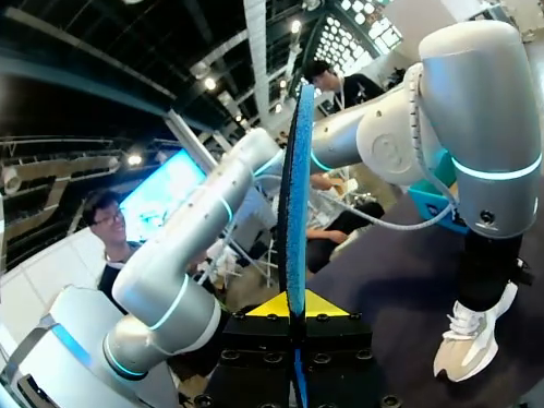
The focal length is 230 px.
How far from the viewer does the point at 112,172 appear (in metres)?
5.699

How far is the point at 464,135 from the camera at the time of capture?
12.1 cm

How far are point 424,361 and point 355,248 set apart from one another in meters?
0.608

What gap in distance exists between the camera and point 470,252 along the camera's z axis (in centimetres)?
19.0

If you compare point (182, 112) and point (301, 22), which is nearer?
point (301, 22)

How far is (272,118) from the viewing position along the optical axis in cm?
697.2

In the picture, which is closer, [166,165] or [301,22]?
[166,165]

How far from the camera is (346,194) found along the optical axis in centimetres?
247.1

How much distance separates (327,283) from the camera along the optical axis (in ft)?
2.841

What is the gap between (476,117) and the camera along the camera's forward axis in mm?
102

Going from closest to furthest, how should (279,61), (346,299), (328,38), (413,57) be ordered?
(346,299) → (413,57) → (328,38) → (279,61)

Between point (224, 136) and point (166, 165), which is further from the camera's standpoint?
point (224, 136)

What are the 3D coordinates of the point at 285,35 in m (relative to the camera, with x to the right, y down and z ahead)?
(0.234, -5.138, 5.629)

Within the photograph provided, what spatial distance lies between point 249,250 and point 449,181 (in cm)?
238.4

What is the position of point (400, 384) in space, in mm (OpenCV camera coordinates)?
(266, 399, 325)

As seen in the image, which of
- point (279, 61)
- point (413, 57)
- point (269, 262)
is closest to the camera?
point (269, 262)

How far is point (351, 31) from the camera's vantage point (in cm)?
512.0

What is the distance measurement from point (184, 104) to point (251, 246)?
508.9cm

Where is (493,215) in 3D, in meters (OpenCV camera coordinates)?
(0.190, 0.009, 0.129)

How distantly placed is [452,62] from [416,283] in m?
0.617

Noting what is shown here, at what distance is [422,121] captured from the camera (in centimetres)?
15.8

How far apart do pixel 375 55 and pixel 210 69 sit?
486.2cm

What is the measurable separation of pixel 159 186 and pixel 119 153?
18.727 ft
